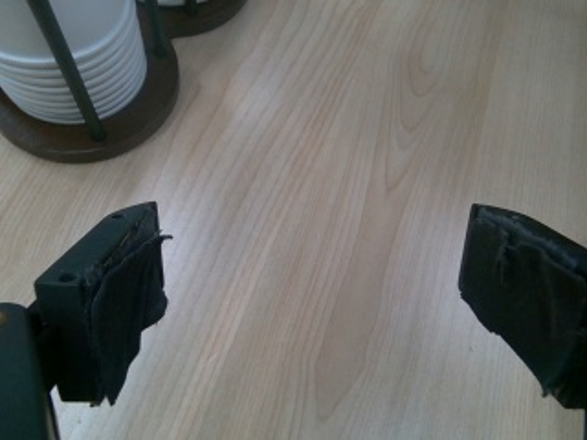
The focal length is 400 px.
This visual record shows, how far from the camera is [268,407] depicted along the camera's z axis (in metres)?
0.180

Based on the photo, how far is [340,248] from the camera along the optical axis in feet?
0.708

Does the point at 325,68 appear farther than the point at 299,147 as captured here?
Yes

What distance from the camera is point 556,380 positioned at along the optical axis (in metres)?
0.064

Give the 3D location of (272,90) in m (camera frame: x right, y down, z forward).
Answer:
(-0.013, -0.080, 0.246)

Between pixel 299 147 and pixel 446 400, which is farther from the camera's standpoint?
pixel 299 147

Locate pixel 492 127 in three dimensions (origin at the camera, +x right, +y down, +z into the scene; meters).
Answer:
(0.129, -0.060, 0.266)

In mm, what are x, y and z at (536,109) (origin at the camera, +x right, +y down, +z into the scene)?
(165, -76, 280)

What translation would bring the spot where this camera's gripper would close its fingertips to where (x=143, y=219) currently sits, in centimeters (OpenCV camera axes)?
(-3.8, -0.2, -2.2)

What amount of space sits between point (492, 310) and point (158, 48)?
0.217 m

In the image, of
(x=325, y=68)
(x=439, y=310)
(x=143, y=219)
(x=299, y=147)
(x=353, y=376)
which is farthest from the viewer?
(x=325, y=68)

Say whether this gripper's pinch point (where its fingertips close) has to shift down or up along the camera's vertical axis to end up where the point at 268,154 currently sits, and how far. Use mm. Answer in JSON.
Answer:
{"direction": "up", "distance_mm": 39}

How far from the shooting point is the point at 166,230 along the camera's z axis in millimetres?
202

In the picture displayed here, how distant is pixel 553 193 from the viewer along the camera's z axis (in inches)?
10.05

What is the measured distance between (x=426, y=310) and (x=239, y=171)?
0.125 m

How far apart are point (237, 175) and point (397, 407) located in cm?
14.3

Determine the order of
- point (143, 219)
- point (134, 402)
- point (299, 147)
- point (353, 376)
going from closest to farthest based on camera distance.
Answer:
point (143, 219), point (134, 402), point (353, 376), point (299, 147)

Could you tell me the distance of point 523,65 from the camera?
294 millimetres

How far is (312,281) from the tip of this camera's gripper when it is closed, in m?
0.099

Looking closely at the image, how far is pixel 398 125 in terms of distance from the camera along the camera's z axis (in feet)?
0.831

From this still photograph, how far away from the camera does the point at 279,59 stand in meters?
0.257

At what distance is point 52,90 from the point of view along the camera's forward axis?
0.578ft

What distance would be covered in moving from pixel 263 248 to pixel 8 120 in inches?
5.84

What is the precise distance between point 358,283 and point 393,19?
0.646 feet

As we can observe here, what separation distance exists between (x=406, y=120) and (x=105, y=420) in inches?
9.12

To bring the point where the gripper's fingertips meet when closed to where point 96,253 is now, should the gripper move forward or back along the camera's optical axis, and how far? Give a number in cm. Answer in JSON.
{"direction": "back", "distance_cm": 4.0}

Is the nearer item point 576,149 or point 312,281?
point 312,281
